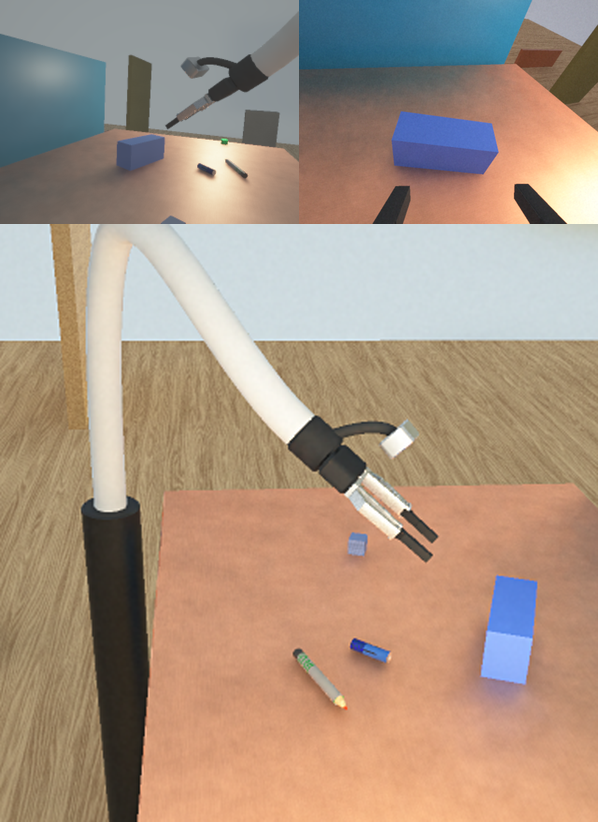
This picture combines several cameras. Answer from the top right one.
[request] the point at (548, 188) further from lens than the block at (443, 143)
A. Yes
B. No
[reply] A
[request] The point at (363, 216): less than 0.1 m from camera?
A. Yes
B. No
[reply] B
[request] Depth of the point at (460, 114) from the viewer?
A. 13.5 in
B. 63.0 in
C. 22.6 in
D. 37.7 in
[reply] A
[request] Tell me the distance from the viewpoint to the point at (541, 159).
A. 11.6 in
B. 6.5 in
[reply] A
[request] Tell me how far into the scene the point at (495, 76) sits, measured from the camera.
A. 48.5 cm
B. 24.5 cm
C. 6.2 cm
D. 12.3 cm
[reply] A
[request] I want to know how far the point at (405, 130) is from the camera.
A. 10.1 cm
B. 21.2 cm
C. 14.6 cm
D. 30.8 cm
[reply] B
